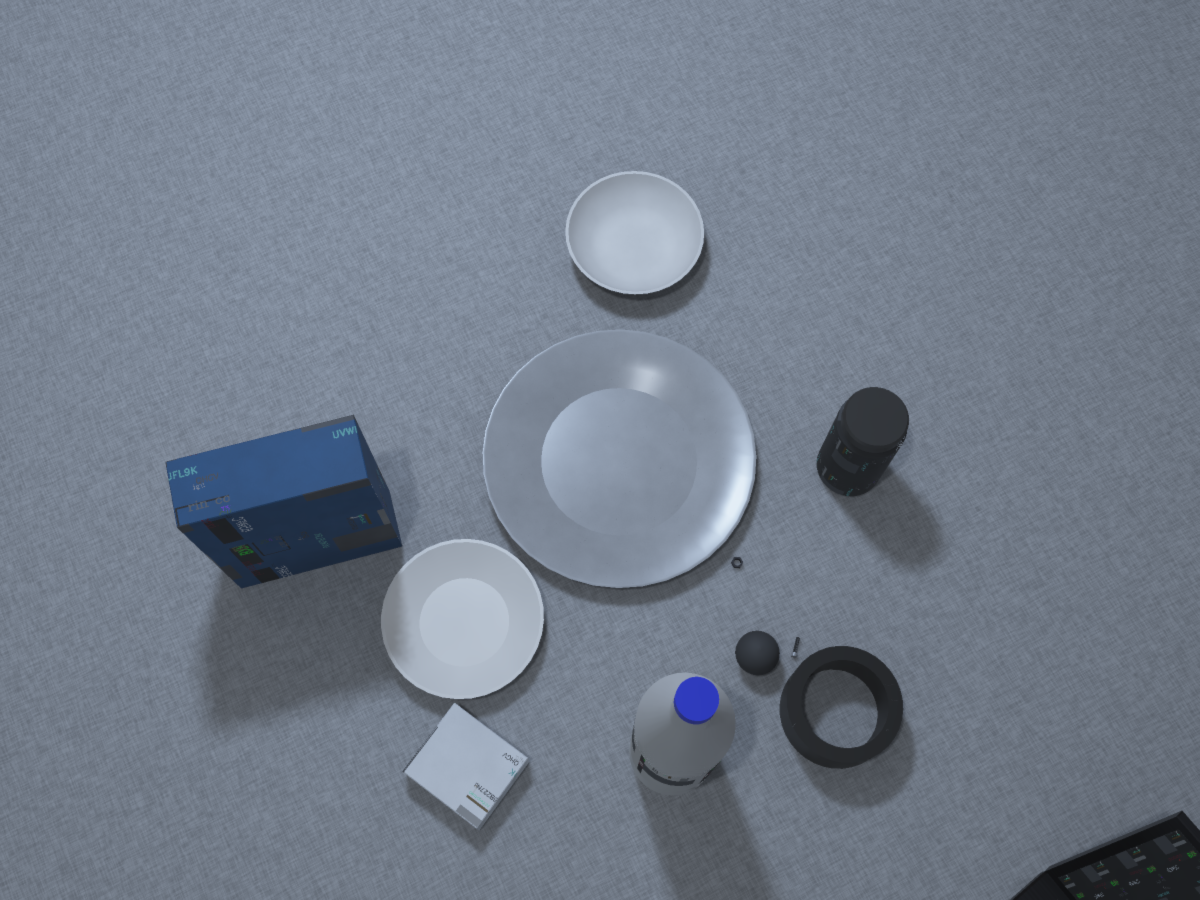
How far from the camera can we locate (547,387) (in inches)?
50.57

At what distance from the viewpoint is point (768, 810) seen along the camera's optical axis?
1.165 meters

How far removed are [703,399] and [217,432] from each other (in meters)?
0.471

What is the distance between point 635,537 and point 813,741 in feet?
0.816

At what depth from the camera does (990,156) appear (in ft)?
4.555

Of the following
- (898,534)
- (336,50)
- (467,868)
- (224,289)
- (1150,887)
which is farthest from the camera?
(336,50)

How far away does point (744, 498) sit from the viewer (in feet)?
4.065

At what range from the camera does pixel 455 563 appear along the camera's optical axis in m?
1.226

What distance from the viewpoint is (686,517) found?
4.089 ft

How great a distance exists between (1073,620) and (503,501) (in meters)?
0.540

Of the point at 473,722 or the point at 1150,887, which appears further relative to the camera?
the point at 473,722

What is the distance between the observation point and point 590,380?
4.240 feet

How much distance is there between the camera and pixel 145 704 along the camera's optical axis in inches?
46.94

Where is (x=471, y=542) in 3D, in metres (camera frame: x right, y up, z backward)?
(-0.119, -0.085, -1.221)

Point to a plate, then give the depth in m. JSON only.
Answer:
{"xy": [619, 458], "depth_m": 1.269}

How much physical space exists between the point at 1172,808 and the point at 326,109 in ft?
3.513

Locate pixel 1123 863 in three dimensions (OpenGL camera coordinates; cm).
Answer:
(41.6, -32.9, -105.1)

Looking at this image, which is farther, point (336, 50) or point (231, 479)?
point (336, 50)
